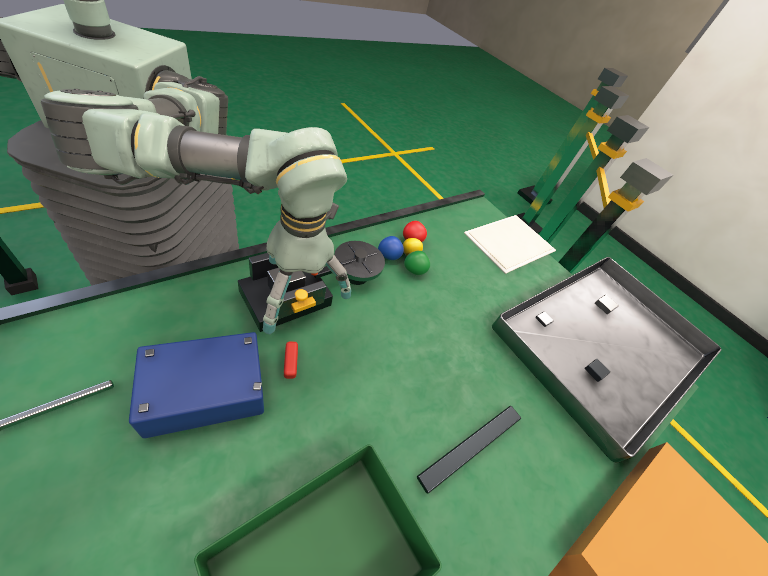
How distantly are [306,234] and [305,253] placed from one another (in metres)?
0.031

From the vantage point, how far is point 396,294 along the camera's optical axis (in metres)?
0.949

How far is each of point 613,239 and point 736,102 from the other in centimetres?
110.0

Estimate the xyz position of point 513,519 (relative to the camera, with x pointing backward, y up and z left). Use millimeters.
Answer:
(-658, -430, -240)

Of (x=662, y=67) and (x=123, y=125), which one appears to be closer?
(x=123, y=125)

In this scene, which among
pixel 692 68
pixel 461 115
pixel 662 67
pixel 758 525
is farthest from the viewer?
pixel 662 67

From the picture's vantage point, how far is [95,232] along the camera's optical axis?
2.794 feet

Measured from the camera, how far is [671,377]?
978 mm

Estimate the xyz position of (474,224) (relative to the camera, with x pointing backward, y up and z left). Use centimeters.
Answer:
(-124.0, 22.2, -31.6)

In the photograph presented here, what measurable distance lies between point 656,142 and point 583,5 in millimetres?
3450

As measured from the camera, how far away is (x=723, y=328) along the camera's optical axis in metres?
2.517

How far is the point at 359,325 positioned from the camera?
33.79 inches

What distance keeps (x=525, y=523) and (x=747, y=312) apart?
9.484 feet

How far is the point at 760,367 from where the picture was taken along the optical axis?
2.336 metres

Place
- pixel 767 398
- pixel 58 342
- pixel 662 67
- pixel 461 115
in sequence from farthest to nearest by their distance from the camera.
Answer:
1. pixel 662 67
2. pixel 461 115
3. pixel 767 398
4. pixel 58 342

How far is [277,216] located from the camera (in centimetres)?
221.7

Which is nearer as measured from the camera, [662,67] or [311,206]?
[311,206]

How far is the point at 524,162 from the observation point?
138.85 inches

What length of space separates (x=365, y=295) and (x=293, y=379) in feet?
0.949

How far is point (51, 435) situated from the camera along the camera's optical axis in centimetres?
58.2

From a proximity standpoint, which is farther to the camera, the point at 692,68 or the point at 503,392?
the point at 692,68

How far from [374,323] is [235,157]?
0.547 meters

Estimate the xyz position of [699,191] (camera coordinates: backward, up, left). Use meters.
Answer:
(-2.462, 0.670, -2.189)
